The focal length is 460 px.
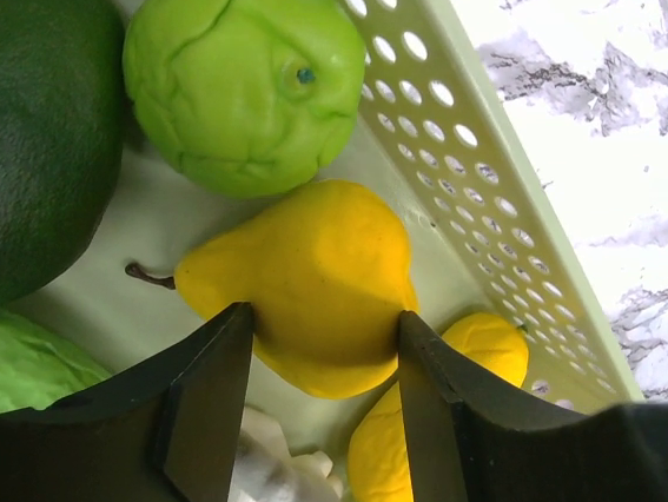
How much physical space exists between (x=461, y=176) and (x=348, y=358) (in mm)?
72

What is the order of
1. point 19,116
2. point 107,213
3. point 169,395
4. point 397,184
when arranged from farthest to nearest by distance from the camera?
1. point 397,184
2. point 107,213
3. point 19,116
4. point 169,395

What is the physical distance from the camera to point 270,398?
22.4 centimetres

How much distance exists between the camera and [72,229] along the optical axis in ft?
0.409

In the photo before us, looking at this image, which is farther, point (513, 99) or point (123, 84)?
point (513, 99)

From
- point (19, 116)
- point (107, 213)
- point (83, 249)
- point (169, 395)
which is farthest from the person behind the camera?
point (107, 213)

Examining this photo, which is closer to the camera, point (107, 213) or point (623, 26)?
point (107, 213)

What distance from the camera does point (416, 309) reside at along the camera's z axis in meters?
0.158

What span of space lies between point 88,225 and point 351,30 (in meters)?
0.089

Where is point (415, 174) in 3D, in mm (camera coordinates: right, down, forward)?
(34, -31, 192)

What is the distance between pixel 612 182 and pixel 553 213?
0.156 metres

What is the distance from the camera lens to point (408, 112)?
151 millimetres

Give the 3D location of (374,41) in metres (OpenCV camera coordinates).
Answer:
(0.012, -0.060, 0.133)

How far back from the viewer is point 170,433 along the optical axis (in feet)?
0.253

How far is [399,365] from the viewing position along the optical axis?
5.19 inches

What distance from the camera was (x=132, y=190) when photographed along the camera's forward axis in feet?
0.551

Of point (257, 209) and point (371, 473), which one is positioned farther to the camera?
point (371, 473)

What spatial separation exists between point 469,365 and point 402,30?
0.084 m

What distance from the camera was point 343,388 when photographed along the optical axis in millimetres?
152

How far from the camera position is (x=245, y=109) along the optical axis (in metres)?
0.110

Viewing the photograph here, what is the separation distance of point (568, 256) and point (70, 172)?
147 mm

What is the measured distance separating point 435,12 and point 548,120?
151 mm

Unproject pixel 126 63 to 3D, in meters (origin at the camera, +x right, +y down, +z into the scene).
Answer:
(-0.054, -0.049, 0.122)
